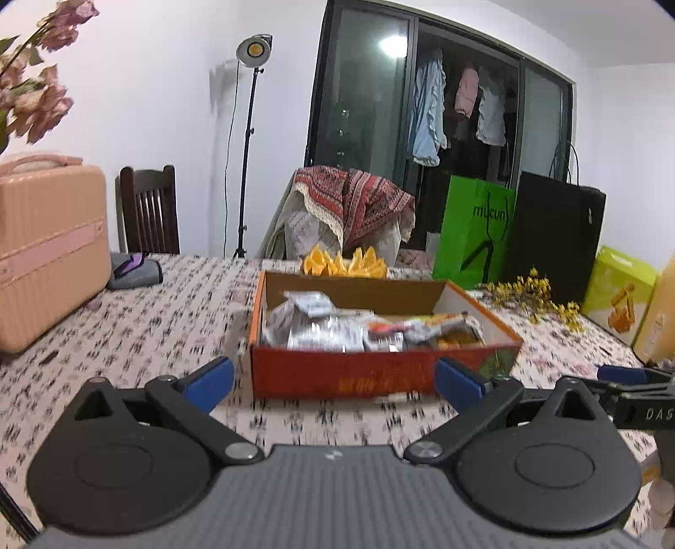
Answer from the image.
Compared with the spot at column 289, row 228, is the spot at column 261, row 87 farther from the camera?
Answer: Yes
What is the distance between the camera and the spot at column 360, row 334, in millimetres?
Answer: 352 mm
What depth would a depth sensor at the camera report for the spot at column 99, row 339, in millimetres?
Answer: 350 mm
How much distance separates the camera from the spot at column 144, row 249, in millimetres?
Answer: 890 mm
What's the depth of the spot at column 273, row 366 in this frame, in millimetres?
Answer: 295 mm
